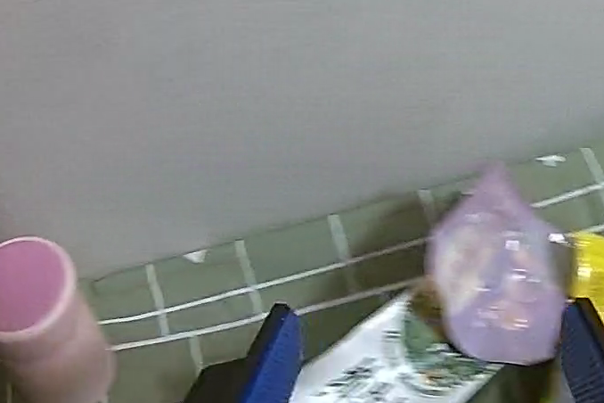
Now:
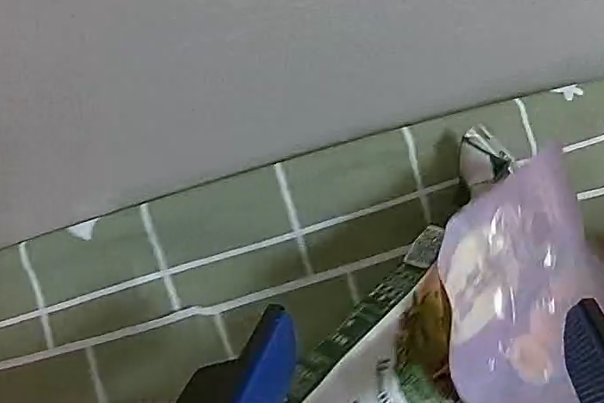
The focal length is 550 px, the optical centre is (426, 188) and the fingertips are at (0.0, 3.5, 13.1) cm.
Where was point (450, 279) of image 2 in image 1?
[440, 272]
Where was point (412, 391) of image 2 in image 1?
[414, 358]
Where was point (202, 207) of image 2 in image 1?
[280, 244]
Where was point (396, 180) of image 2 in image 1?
[417, 227]
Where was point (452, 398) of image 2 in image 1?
[445, 361]
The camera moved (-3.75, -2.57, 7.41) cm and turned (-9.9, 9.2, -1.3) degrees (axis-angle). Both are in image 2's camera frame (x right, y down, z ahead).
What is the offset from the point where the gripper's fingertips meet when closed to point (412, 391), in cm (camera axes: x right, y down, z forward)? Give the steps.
Match in image 1: (414, 358)
Lens distortion: small
Corrected for the turn = (414, 358) rotated by (9.9, -9.2, 1.3) degrees = (324, 259)
Parallax in y = 259 - 391 = -132 px
Pixels from centre = 259 - 188 = 71 px
Depth = (focal length * move down - pixels from centre * move ahead) / parallax = (550 * (-2.57) - 71 * 7.41) / (-132) = (-1413.5 - 526.11) / (-132) = -1939.61 / (-132) = 14.7 cm
Right of the camera ≈ -0.4 cm
Down from the camera ≈ 5.7 cm
From the fingertips = (right, down, depth) - fingertips = (-0.4, 5.7, 14.7) - (0.0, 3.5, 13.1) = (-0.4, 2.2, 1.6) cm
Between the fingers? no
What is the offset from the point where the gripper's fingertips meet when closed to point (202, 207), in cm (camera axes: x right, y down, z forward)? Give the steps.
Match in image 1: (280, 244)
Lens distortion: large, but it has little effect on this depth
Corrected for the turn = (280, 244) rotated by (9.9, -9.2, 1.3) degrees = (180, 144)
Parallax in y = 144 - 207 = -63 px
Pixels from centre = 144 - 188 = -44 px
Depth = (focal length * move down - pixels from centre * move ahead) / parallax = (550 * (-2.57) - (-44) * 7.41) / (-63) = (-1413.5 - (-326.04)) / (-63) = -1087.46 / (-63) = 17.3 cm
Right of the camera ≈ -7.5 cm
Down from the camera ≈ 0.6 cm
From the fingertips = (right, down, depth) - fingertips = (-7.5, 0.6, 17.3) - (0.0, 3.5, 13.1) = (-7.5, -2.9, 4.2) cm
Between the fingers? no
